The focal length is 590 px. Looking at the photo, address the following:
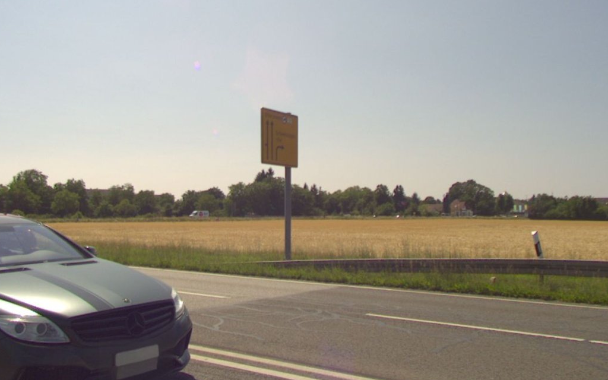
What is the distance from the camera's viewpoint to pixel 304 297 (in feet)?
36.7

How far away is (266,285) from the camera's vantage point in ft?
44.9

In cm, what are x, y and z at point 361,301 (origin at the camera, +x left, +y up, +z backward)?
(-100, -193, -1066)

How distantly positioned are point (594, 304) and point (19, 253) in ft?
31.7

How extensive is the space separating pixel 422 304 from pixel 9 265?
22.9 feet

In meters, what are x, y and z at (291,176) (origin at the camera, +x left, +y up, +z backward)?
(0.45, 0.48, -20.71)

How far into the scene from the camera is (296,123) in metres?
21.0

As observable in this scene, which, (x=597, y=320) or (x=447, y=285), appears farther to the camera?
(x=447, y=285)

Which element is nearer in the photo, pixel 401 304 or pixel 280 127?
pixel 401 304

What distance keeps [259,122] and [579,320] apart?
11928 millimetres

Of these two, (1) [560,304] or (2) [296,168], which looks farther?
(2) [296,168]

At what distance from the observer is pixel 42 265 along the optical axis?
569cm

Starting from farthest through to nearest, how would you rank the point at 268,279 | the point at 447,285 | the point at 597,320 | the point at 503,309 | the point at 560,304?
1. the point at 268,279
2. the point at 447,285
3. the point at 560,304
4. the point at 503,309
5. the point at 597,320

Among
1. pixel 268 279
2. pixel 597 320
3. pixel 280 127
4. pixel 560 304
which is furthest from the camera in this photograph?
pixel 280 127

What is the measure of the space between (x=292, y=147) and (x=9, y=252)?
49.3ft

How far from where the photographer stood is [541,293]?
11643mm

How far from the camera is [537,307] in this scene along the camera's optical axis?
10.4m

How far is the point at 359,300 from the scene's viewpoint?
1080 cm

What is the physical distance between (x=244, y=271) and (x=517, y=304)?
7.03 meters

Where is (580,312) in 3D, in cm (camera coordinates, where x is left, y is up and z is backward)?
(-438, -191, -1010)

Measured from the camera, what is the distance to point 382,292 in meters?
12.5

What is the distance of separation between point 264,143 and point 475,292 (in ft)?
30.7

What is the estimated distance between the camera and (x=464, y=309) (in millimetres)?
9921
